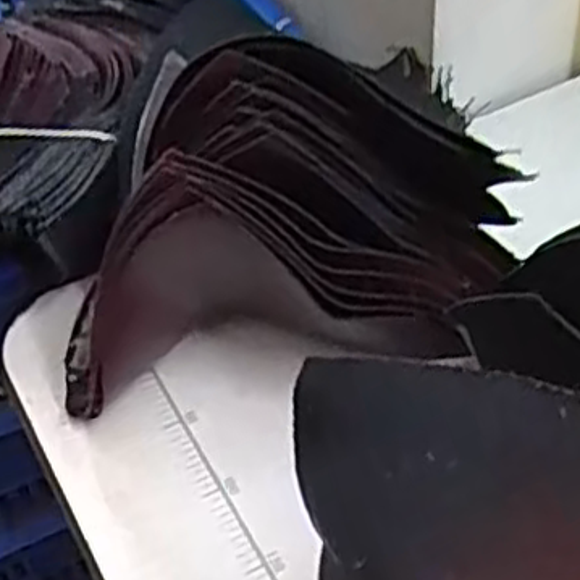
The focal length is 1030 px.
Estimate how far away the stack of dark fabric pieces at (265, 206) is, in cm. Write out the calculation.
Endpoints: (100, 260), (515, 260)
Physical size ≈ 20.7 cm
Apparent size = 515 - 100 = 415 px
Depth = focal length · physical size / apparent size = 1030 · 20.7 / 415 = 51.4 cm
